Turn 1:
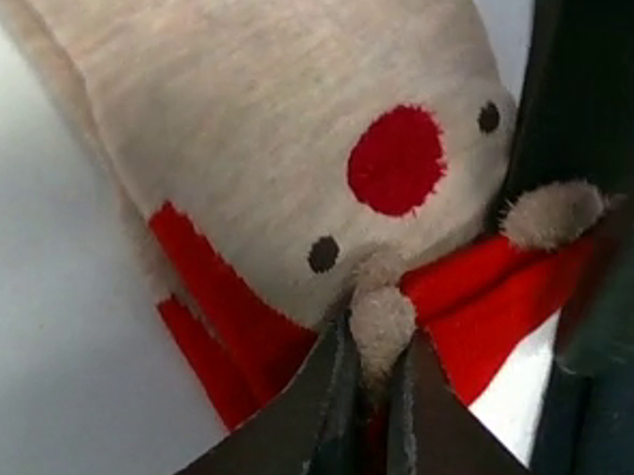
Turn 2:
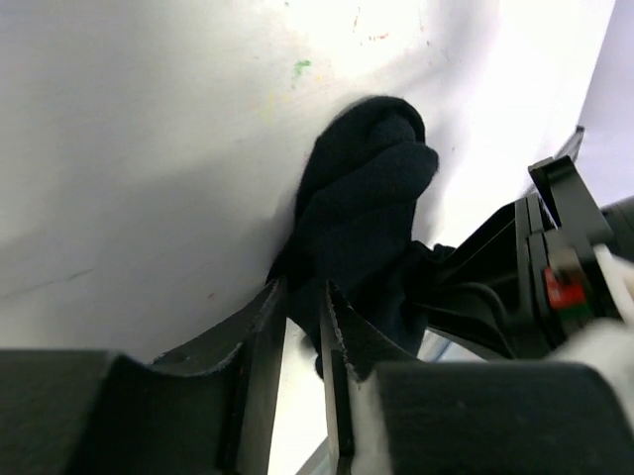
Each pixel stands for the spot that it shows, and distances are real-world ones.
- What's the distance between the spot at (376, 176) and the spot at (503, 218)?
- 74 millimeters
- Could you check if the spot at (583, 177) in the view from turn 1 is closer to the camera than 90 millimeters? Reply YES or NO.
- NO
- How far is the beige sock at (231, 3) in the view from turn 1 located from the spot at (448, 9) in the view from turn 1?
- 45 millimeters
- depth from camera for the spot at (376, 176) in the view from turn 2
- 153 millimeters
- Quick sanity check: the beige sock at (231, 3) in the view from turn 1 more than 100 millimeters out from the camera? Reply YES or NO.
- YES
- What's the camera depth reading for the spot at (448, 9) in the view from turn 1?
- 160 millimeters
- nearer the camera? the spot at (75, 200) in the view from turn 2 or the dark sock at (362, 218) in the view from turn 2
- the spot at (75, 200) in the view from turn 2
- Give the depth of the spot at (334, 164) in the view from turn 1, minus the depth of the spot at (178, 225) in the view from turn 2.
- 37 millimeters
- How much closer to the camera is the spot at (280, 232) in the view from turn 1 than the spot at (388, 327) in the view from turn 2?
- 44 millimeters
